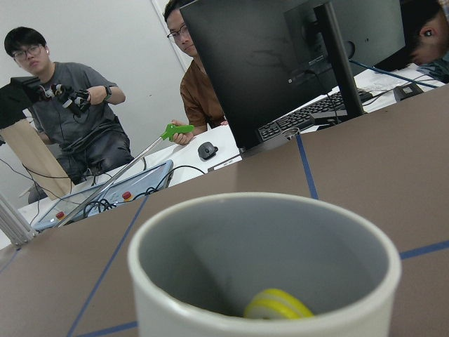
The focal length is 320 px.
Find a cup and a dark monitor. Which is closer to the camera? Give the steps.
Cup: at (209, 252), depth: about 14.8 cm
Dark monitor: at (273, 54), depth: about 74.5 cm
Comparison: 14.8 < 74.5
Closer: cup
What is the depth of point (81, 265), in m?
0.657
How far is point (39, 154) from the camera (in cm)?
153.9
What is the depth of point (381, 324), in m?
0.090
